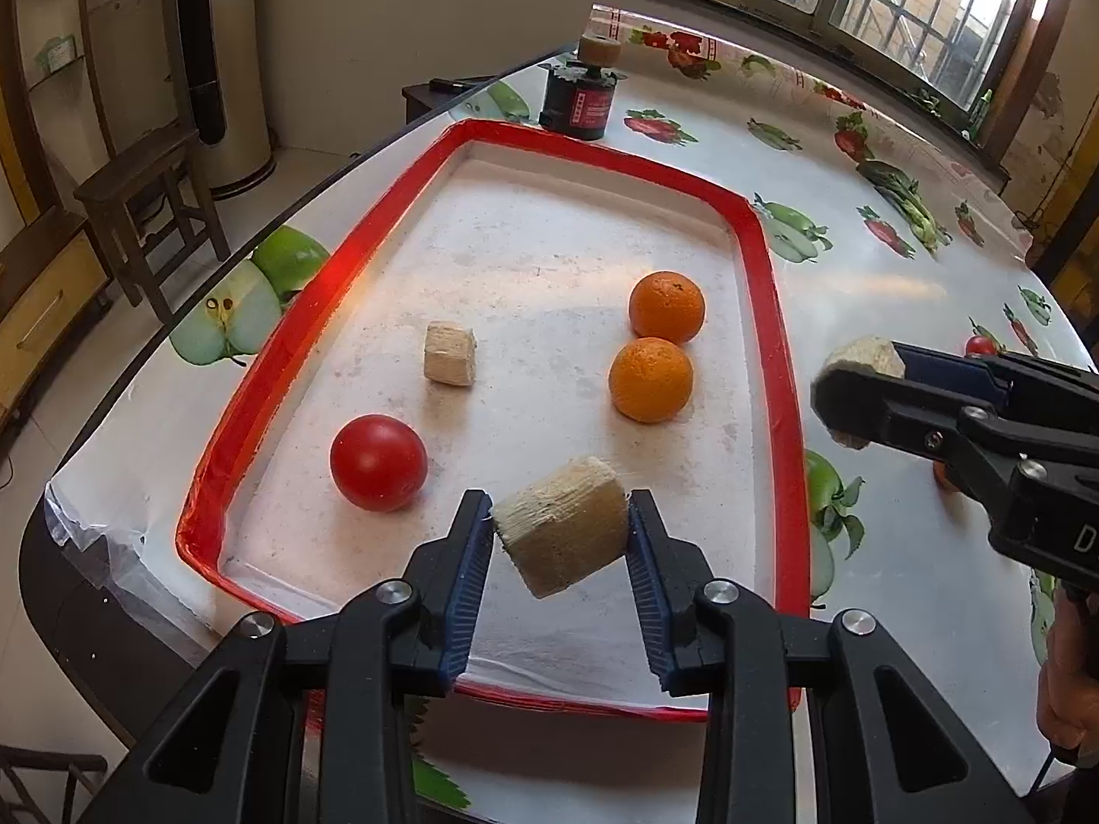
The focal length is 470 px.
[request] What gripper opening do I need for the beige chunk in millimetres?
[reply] ~20 millimetres
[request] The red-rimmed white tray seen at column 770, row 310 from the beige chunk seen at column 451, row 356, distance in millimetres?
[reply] ~162 millimetres
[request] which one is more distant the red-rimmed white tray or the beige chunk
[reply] the red-rimmed white tray
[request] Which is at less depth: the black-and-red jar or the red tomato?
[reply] the red tomato
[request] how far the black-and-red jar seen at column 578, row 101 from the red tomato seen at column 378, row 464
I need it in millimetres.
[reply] ~324 millimetres
